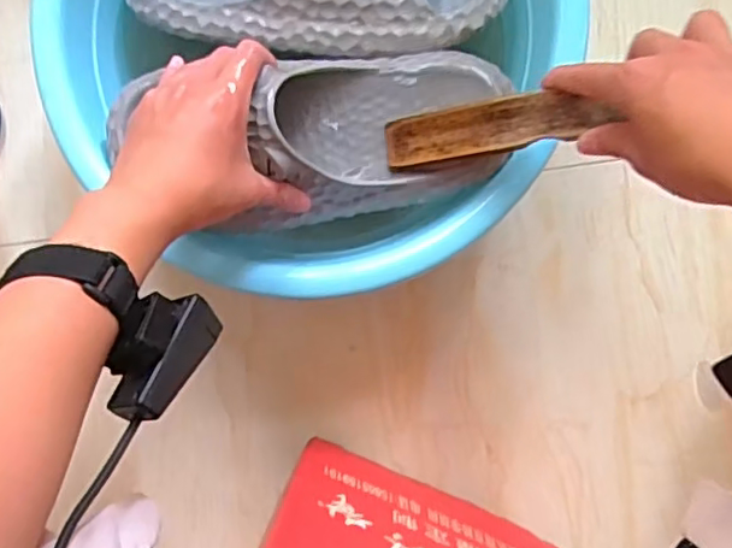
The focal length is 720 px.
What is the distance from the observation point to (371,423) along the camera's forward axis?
69.1 cm

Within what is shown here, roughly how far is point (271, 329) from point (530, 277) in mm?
247

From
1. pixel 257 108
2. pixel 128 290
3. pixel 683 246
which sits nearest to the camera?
pixel 128 290

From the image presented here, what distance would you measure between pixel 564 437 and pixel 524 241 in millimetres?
186

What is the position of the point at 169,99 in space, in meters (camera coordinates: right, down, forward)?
(-0.123, -0.109, 0.447)

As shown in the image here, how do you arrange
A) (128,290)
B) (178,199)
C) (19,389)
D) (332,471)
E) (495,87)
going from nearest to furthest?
1. (19,389)
2. (128,290)
3. (178,199)
4. (495,87)
5. (332,471)

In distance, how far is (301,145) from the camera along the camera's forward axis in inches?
21.16

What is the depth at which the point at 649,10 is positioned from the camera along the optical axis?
0.67 metres

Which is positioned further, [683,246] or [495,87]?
[683,246]

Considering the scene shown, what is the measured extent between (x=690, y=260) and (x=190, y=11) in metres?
0.49

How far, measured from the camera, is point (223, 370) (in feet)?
2.26

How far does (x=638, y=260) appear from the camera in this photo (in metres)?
0.68

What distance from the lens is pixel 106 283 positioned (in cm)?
34.6

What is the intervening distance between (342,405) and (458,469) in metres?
0.12

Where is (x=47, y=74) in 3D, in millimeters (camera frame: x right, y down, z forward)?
(-236, -148, 527)

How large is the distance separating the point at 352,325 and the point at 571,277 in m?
0.21

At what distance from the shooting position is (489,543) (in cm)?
59.5

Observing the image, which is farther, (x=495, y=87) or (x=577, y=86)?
(x=495, y=87)

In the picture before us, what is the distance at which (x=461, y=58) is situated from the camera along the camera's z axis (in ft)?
1.73

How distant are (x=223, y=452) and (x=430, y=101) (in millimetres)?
389

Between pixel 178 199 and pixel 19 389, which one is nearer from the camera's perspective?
pixel 19 389

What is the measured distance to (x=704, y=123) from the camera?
346mm

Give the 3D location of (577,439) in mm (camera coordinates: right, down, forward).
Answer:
(195, 153, 683)
